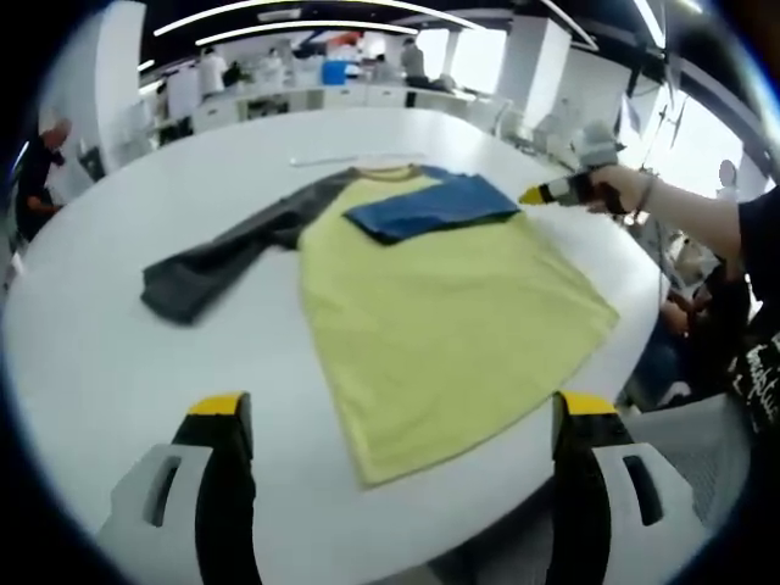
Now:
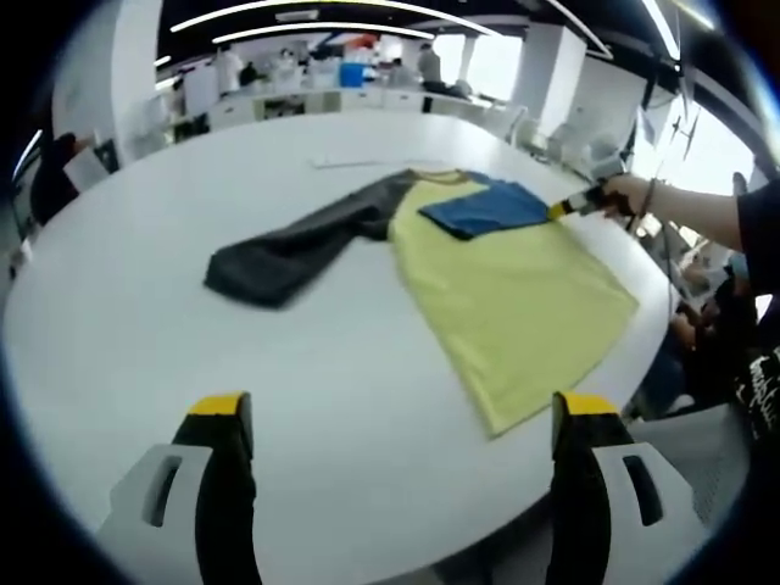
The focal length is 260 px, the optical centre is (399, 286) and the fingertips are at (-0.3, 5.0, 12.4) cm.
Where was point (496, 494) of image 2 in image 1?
[478, 499]
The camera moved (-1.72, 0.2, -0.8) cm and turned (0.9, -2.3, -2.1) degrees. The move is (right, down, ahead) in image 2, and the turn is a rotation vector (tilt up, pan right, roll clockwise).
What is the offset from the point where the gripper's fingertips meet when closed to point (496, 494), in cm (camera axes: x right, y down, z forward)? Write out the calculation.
Match in image 1: (478, 499)
Lens distortion: noticeable, but triangulation still works here
Corrected for the turn = (478, 499) rotated by (-0.9, 2.3, 2.1) degrees = (482, 512)
Disparity in y = 512 − 494 = 18 px
Pixels from centre = 512 − 286 = 226 px
Depth = (focal length × move down − pixels from centre × move ahead) / disparity = (260 × 0.2 − 226 × (-0.8)) / 18 = (52 − (-180.8)) / 18 = 232.8 / 18 = 12.9 cm
Right of the camera ≈ 6.8 cm
Down from the camera ≈ 14.6 cm
From the fingertips = (right, down, depth) − fingertips = (6.8, 14.6, 12.9) − (-0.3, 5.0, 12.4) = (7.1, 9.6, 0.5) cm
Between the fingers? no
